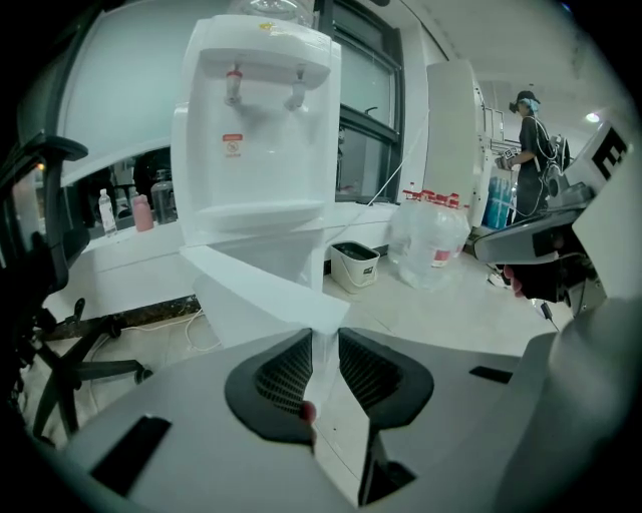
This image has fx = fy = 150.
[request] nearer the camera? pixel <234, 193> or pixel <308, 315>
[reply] pixel <308, 315>
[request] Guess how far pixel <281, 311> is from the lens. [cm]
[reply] 12.3 centimeters
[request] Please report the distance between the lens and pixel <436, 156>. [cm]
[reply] 93.3 centimeters
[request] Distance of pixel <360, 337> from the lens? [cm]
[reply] 8.7 centimeters
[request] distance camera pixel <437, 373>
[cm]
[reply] 4.3 centimeters
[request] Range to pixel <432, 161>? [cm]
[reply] 97.6 centimeters
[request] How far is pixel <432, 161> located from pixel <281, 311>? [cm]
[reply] 154.1 centimeters
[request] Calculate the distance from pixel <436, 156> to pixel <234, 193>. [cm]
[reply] 149.1 centimeters
